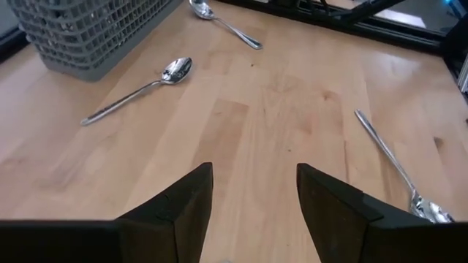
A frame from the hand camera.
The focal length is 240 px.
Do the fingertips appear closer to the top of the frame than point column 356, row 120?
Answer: No.
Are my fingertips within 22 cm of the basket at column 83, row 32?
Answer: No.
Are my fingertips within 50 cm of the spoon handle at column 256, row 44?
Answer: Yes.
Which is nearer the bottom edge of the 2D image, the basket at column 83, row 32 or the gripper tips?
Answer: The gripper tips.
